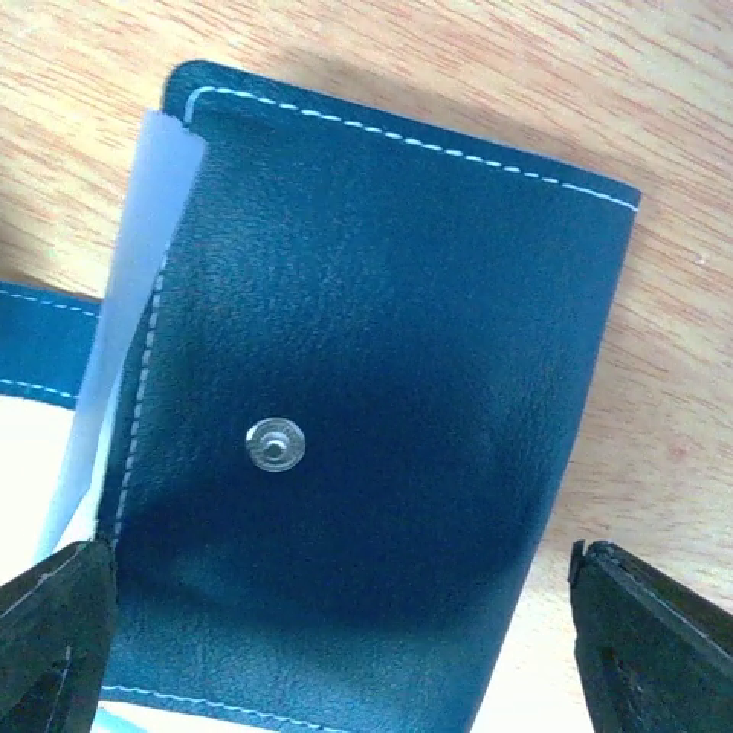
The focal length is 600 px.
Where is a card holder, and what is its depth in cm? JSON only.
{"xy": [388, 283], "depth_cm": 8.8}
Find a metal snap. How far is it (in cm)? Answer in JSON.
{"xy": [275, 442], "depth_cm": 9.2}
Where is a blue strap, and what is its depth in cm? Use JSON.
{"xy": [14, 339], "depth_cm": 10.9}
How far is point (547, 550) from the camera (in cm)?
11.9
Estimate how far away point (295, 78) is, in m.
0.106
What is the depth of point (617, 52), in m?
0.103
